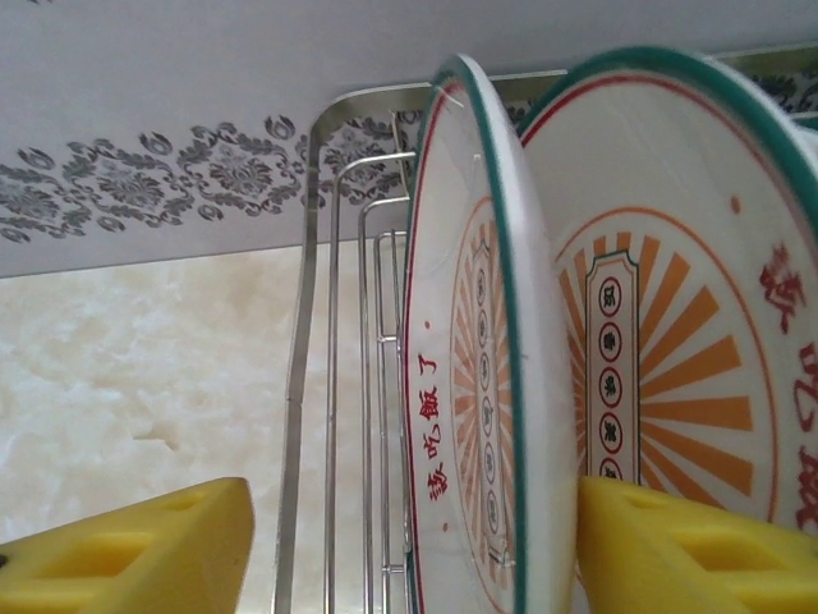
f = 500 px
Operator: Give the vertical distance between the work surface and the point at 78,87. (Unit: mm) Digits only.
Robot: 133
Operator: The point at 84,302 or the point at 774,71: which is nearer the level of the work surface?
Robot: point at 84,302
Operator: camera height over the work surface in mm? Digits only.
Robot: 273
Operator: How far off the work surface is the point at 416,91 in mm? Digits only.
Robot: 111
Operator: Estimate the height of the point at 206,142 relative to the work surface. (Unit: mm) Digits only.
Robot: 95
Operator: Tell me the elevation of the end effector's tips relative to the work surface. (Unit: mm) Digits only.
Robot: 173
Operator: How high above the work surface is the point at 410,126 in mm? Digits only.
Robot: 89
